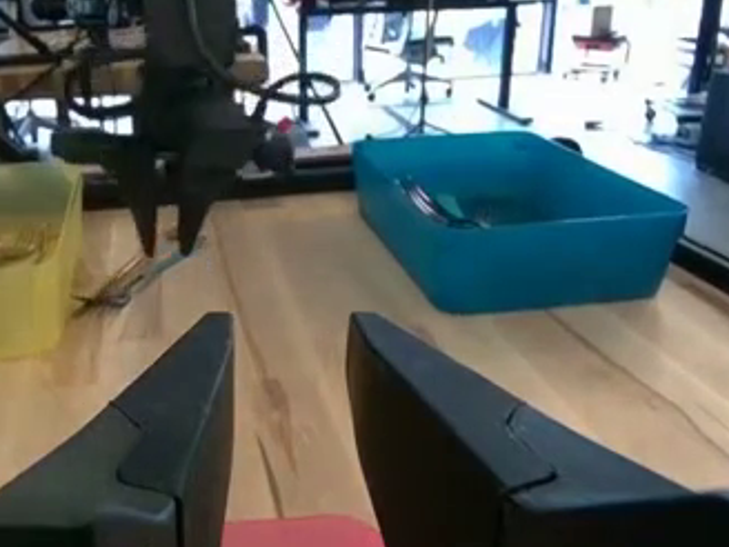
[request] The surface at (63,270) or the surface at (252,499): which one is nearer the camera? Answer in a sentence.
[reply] It's the surface at (252,499).
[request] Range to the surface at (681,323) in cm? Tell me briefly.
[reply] Roughly 52.8 centimeters from the viewpoint.
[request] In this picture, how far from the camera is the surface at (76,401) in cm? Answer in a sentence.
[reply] It's about 40.5 centimeters away.
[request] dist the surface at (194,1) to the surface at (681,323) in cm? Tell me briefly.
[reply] approx 38.5 centimeters
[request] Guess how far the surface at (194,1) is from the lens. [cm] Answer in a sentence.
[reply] I'd say 41.9 centimeters.
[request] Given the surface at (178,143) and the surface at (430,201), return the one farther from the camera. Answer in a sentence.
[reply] It's the surface at (430,201).
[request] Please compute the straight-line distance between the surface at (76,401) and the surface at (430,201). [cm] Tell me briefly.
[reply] About 40.2 centimeters.
